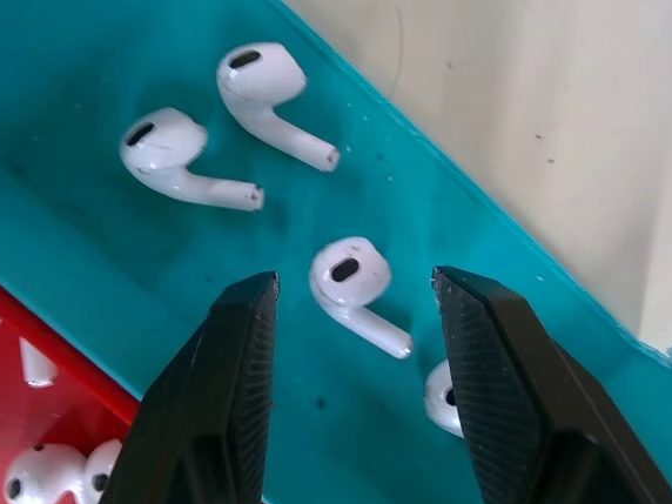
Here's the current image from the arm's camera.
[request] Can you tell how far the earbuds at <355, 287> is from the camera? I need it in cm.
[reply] 10.9
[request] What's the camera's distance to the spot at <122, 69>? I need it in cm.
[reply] 11.3
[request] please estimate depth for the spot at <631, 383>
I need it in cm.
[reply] 12.5
